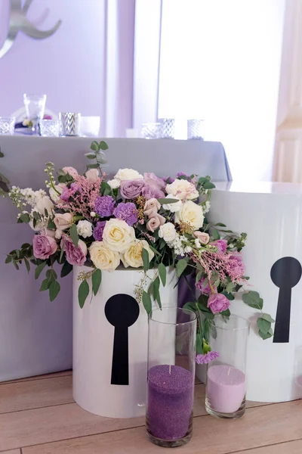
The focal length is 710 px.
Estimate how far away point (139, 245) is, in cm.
166.4
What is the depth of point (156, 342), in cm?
166.6
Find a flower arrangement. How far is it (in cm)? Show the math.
Pixel: (135, 236)
Opposite edges: (10, 193), (262, 300)
Size in pixels = √((262 - 10)² + (300 - 193)²) = 274 px
Physical size ≈ 65.4 cm
Distance = focal length × physical size / size in pixels = 710 × 65.4 / 274 = 169.5 cm
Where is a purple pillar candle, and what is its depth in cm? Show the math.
Pixel: (170, 401)
Opposite edges: (168, 439), (171, 365)
Size in pixels = √((171 - 168)² + (439 - 365)²) = 74 px
Physical size ≈ 16.8 cm
Distance = focal length × physical size / size in pixels = 710 × 16.8 / 74 = 161.2 cm
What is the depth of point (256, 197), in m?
1.781
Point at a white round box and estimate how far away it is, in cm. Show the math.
Pixel: (103, 340)
Opposite edges: (104, 415), (124, 269)
Size in pixels = √((124 - 104)² + (415 - 269)²) = 147 px
Physical size ≈ 36.1 cm
Distance = focal length × physical size / size in pixels = 710 × 36.1 / 147 = 174.4 cm
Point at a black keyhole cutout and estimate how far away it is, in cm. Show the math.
Pixel: (121, 323)
Opposite edges: (119, 384), (122, 293)
Size in pixels = √((122 - 119)² + (384 - 293)²) = 91 px
Physical size ≈ 21.9 cm
Distance = focal length × physical size / size in pixels = 710 × 21.9 / 91 = 170.9 cm
